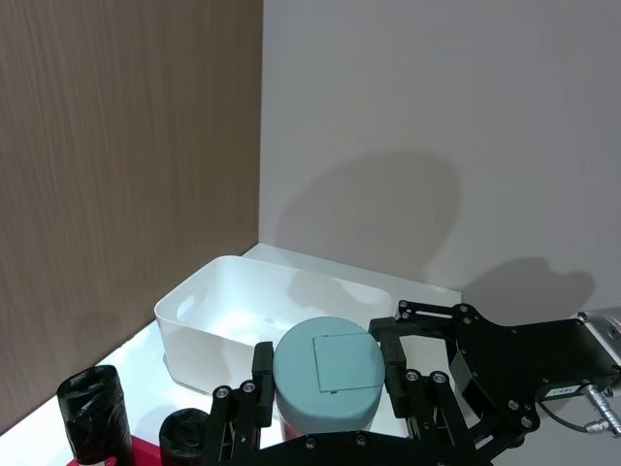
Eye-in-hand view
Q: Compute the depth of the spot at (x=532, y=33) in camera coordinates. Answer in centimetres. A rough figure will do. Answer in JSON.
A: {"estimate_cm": 62}
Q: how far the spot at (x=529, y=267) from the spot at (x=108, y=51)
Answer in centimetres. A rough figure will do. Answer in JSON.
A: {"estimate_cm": 79}
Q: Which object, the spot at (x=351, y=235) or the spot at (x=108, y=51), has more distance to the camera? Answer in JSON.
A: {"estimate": "spot at (x=351, y=235)"}
